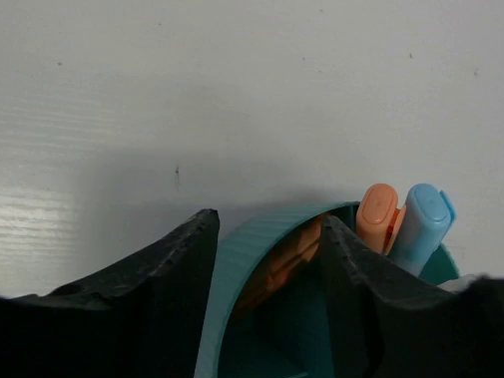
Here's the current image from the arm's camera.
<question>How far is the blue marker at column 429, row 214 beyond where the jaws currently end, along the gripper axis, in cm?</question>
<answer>approx. 1.4 centimeters</answer>
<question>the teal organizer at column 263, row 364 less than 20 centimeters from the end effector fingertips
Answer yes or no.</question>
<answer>yes</answer>
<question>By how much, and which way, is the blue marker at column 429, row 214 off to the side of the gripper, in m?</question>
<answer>right 0.069 meters</answer>
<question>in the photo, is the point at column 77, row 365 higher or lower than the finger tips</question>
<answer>lower</answer>
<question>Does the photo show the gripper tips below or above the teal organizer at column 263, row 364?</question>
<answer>above</answer>
